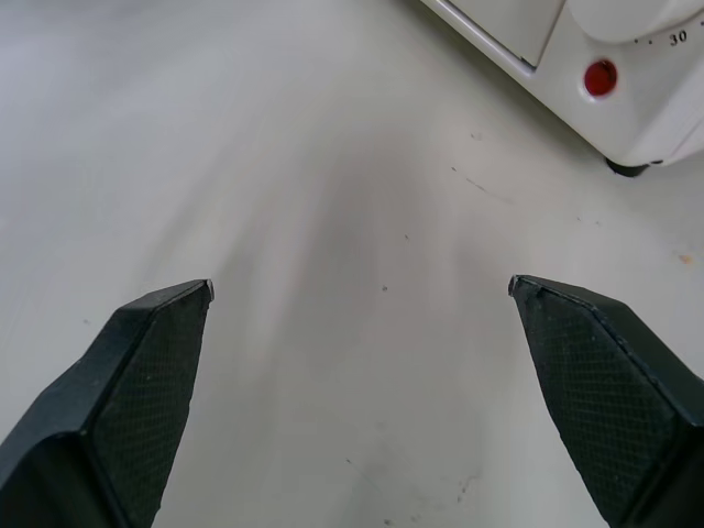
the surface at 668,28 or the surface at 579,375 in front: The surface at 579,375
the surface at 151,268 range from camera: 141 mm
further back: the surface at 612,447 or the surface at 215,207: The surface at 215,207
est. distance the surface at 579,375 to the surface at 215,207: 126 mm
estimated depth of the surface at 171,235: 149 mm
